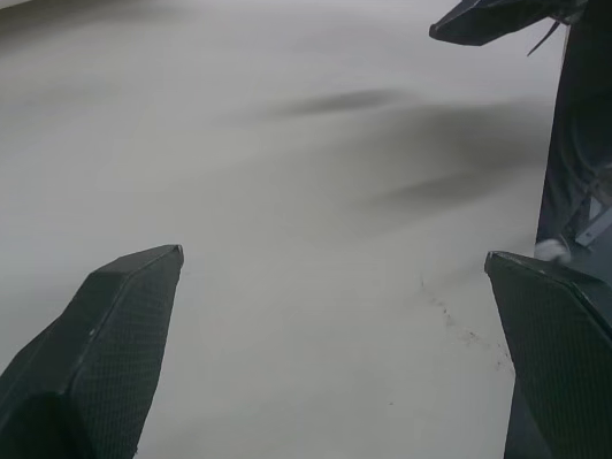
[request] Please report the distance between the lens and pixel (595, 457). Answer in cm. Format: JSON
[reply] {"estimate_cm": 6.4}
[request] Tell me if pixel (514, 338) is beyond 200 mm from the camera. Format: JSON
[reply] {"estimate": false}
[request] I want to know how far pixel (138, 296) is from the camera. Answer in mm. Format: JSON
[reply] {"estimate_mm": 75}
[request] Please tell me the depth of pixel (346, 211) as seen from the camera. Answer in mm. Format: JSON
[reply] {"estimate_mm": 201}
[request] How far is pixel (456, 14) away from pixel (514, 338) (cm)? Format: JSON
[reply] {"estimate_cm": 18.3}
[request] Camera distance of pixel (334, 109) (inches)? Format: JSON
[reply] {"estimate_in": 9.9}
